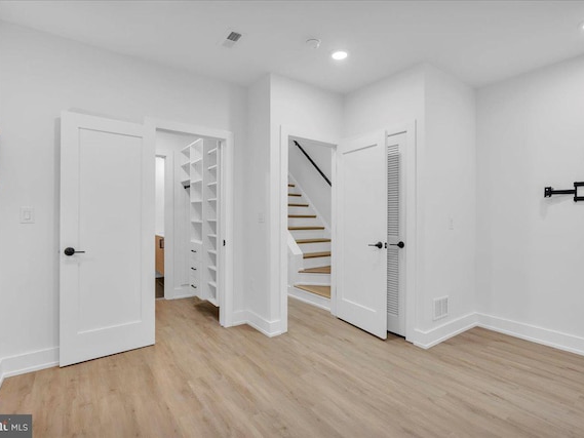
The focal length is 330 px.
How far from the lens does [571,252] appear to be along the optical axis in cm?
295

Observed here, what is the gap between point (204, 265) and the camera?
13.4ft

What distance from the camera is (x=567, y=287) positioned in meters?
2.98

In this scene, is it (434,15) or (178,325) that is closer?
(434,15)

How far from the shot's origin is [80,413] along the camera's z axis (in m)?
1.94

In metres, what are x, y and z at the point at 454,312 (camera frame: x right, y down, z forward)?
(1.65, 0.95, 3.32)

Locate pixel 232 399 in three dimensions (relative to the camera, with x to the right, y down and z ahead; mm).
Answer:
(-388, 1178, 2118)

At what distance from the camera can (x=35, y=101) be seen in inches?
98.5

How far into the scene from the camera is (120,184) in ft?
9.10

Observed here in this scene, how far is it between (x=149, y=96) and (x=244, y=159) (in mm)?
1103

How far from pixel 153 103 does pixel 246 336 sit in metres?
2.42

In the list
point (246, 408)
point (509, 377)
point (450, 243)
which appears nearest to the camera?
point (246, 408)

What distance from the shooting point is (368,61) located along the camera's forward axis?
9.89ft

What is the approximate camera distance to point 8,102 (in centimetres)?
240

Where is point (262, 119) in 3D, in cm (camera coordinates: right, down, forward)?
(-31, -103, 337)

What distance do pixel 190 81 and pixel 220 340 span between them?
2.57 metres

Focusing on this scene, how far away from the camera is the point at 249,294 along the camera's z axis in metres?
3.54

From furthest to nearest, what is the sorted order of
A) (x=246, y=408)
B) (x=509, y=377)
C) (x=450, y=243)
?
1. (x=450, y=243)
2. (x=509, y=377)
3. (x=246, y=408)

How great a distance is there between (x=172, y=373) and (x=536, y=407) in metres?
2.46

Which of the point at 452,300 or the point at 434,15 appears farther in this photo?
the point at 452,300

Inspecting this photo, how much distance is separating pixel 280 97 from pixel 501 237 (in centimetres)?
271

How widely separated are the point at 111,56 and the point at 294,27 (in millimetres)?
1642

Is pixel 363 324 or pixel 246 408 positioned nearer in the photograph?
pixel 246 408
